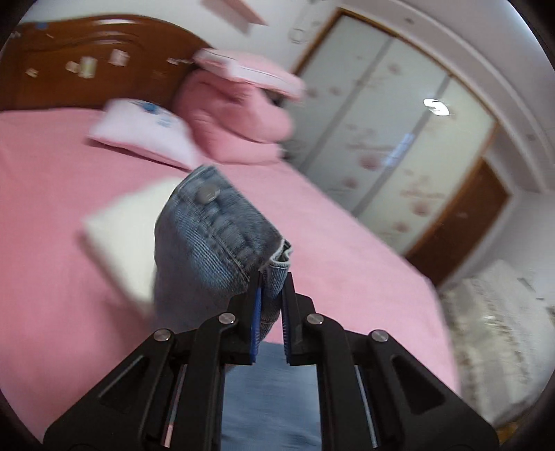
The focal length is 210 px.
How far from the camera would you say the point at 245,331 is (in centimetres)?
7.1

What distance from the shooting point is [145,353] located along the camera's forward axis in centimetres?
5.3

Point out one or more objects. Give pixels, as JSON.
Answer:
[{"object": "small pillow", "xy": [142, 132]}, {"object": "wooden headboard", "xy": [86, 62]}]

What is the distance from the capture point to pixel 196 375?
0.047m

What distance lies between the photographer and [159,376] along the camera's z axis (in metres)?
0.046

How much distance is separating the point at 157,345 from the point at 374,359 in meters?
0.076

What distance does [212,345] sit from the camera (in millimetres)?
60

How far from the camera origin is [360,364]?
0.211 ft

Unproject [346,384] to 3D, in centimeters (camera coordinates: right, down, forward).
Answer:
(2.1, 4.6, 4.5)

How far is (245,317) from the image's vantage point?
3.02 inches

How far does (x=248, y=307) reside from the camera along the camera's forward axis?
0.083m

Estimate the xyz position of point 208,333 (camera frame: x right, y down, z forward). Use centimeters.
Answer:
(-2.3, 3.9, 6.6)
